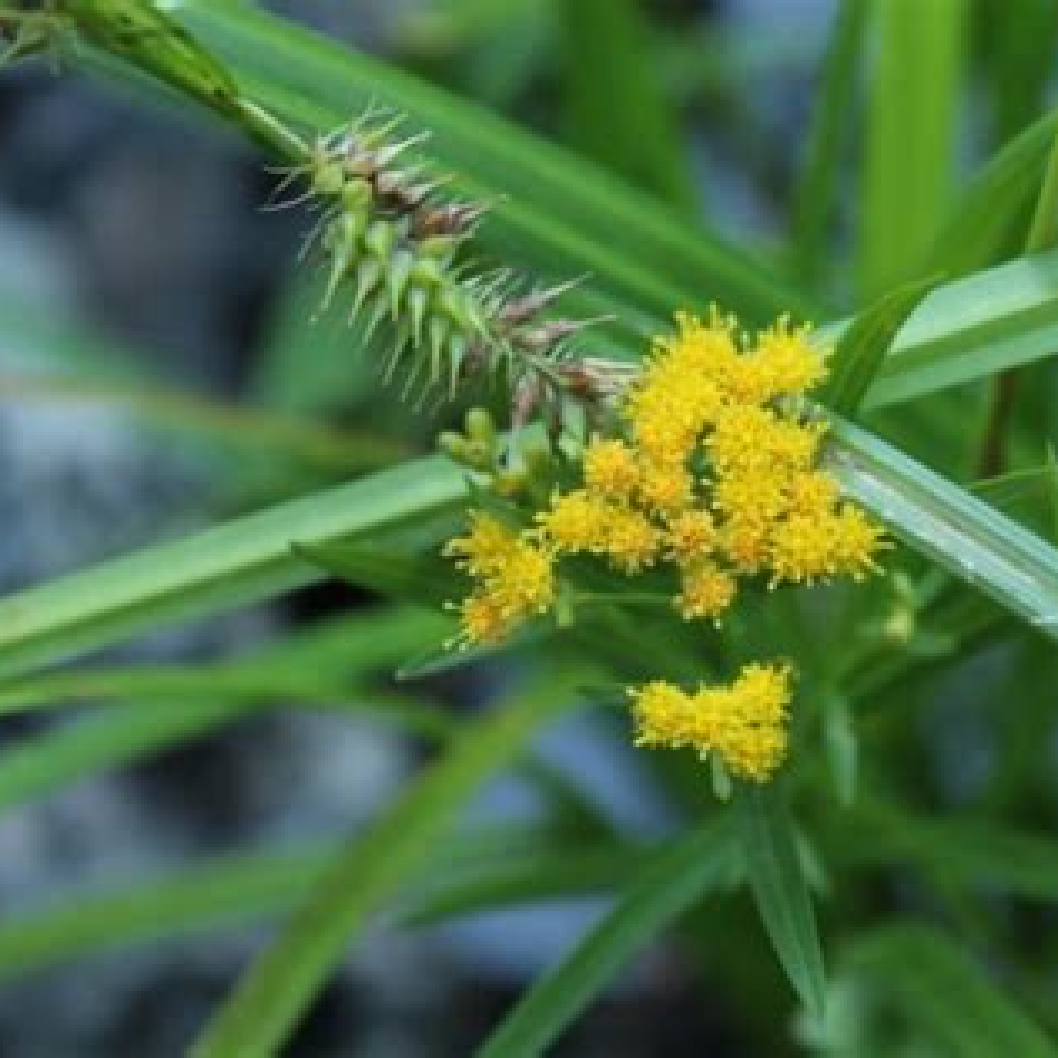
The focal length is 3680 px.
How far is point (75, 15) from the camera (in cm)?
25.8
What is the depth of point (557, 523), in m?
0.261
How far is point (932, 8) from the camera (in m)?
0.340
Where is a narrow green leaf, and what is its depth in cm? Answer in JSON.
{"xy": [1016, 862], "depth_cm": 32.1}
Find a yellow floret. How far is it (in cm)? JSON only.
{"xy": [721, 721], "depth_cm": 26.2}
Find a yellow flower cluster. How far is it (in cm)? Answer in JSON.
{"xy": [718, 473], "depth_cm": 26.2}
